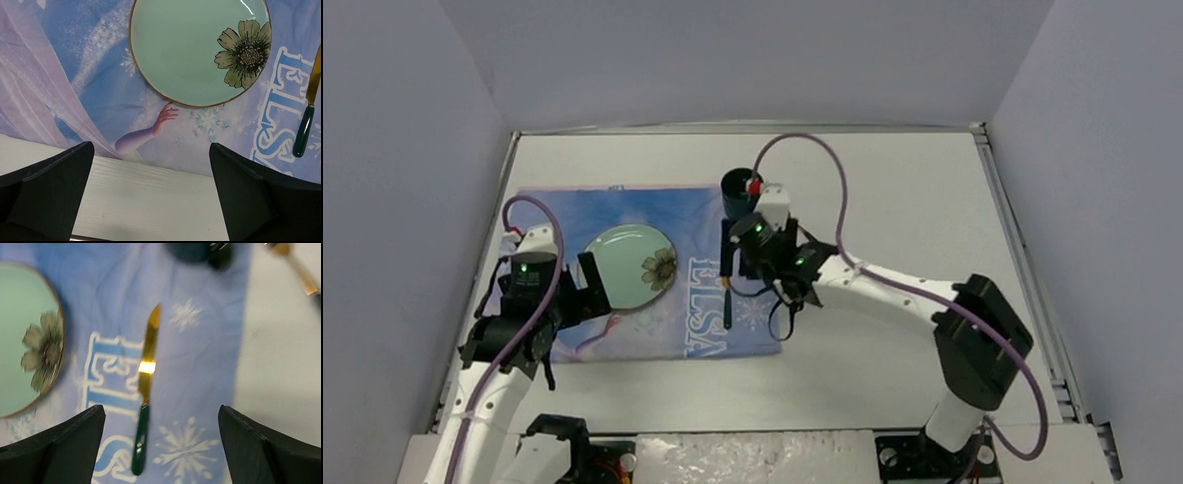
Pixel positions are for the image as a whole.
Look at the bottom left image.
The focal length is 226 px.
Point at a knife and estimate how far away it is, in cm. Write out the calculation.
Pixel: (144, 392)
Edges: (136, 475), (152, 311)
Apparent size = √((152 - 136)² + (475 - 311)²) = 165 px
Real size ≈ 18.7 cm
Distance from the camera = focal length × real size / apparent size = 226 × 18.7 / 165 = 25.6 cm
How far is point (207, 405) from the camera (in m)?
0.244
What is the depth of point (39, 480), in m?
0.074
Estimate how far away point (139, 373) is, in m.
0.259
